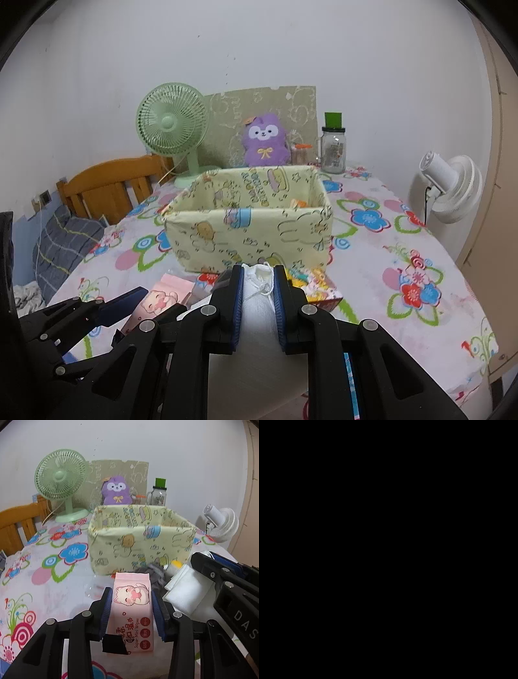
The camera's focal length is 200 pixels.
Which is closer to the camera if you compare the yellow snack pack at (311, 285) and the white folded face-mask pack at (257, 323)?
The white folded face-mask pack
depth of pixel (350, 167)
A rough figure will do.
24 inches
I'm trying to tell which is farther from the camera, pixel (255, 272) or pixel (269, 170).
Pixel (269, 170)
